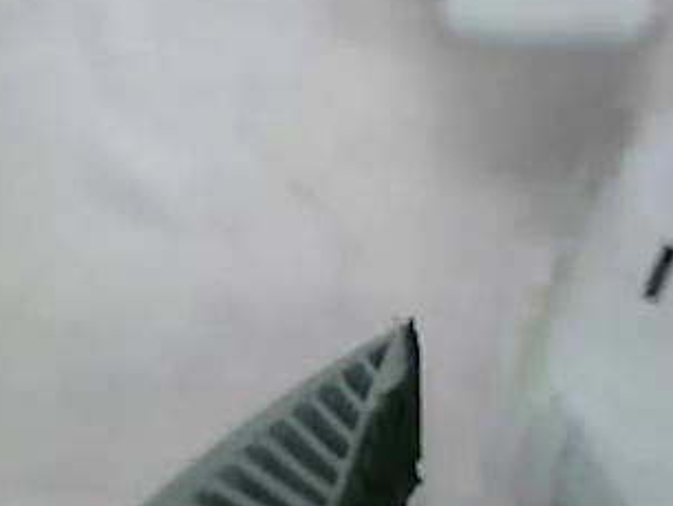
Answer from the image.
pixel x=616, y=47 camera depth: 0.118 m.
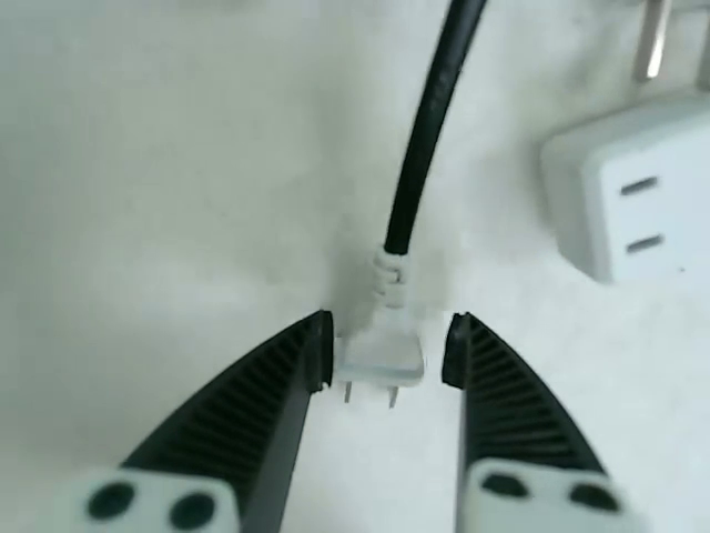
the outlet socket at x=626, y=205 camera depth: 0.095 m.
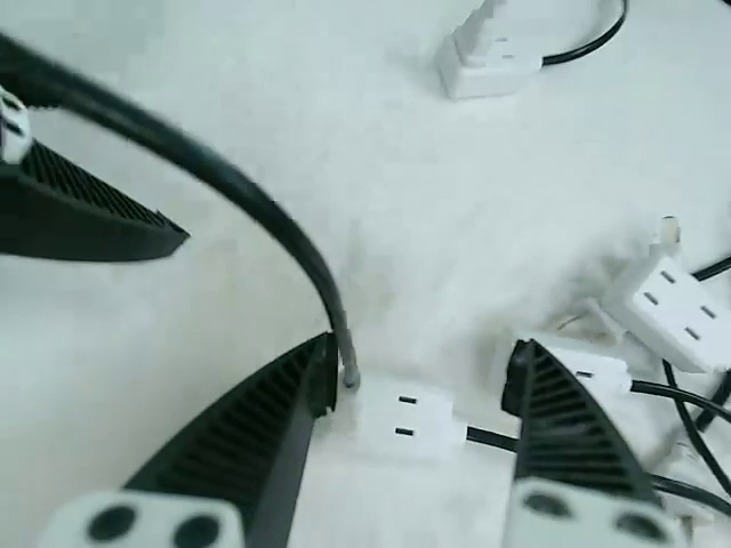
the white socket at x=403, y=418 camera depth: 0.210 m.
